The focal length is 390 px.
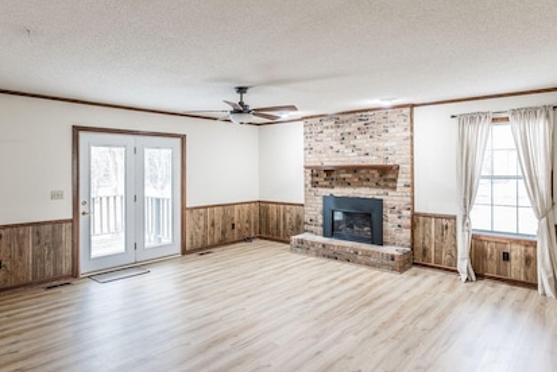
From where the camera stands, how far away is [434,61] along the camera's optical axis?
3.70m

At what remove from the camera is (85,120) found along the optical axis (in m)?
5.40

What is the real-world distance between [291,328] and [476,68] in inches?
125

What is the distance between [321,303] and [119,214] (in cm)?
341

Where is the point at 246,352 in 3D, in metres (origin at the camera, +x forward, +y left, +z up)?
(3.30, 0.29, -1.40)

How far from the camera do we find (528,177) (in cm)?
514

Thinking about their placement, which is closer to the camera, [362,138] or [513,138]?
[513,138]

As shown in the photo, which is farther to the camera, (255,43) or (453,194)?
(453,194)

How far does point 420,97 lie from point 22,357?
5.50 m

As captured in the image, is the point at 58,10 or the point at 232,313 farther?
the point at 232,313

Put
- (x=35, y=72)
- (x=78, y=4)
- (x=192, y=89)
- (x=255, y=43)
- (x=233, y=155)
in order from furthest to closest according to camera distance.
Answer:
(x=233, y=155) > (x=192, y=89) > (x=35, y=72) > (x=255, y=43) > (x=78, y=4)

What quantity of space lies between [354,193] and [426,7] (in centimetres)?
464

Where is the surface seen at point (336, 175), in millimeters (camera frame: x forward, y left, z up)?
(7100, -1028, 192)

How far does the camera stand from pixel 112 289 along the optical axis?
4.90 meters

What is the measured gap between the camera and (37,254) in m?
4.96

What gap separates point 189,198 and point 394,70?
4.28 meters

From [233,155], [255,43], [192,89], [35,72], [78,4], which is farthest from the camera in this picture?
[233,155]

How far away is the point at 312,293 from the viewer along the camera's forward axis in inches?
192

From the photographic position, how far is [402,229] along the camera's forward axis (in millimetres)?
6323

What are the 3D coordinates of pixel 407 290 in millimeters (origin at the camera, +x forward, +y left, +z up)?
(5074, -1617, -1315)

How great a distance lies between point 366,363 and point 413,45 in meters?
2.60

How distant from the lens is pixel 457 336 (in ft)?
12.4

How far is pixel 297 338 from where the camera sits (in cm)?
359
